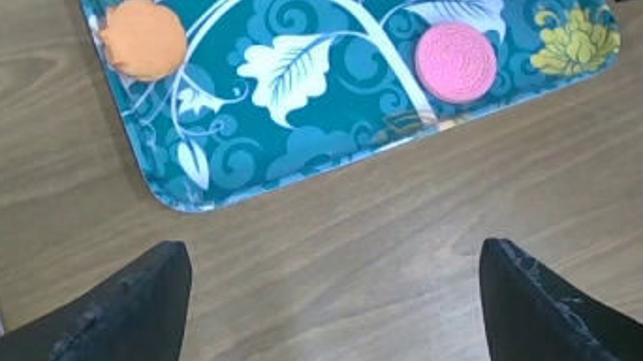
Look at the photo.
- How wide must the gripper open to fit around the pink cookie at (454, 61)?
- Approx. 4.4 centimeters
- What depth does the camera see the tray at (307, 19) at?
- Approx. 37.7 centimeters
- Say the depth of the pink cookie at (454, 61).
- Approx. 38.3 centimeters
